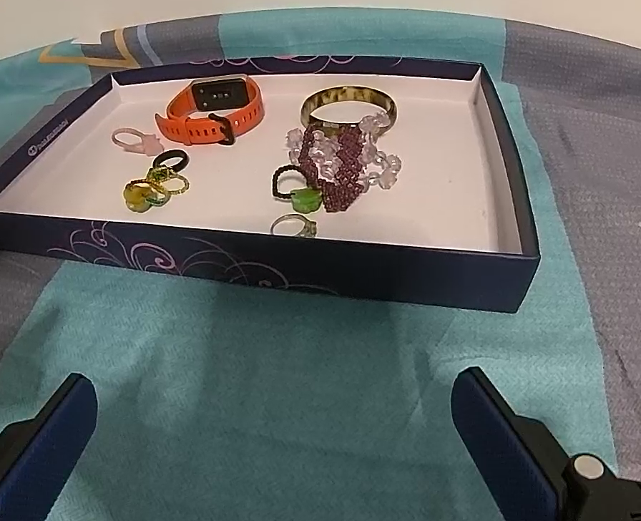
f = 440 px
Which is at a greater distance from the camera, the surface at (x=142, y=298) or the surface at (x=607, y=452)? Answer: the surface at (x=142, y=298)
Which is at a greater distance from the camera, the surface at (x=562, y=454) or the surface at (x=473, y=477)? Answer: the surface at (x=473, y=477)
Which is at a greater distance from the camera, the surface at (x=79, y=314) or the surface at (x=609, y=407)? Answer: the surface at (x=79, y=314)
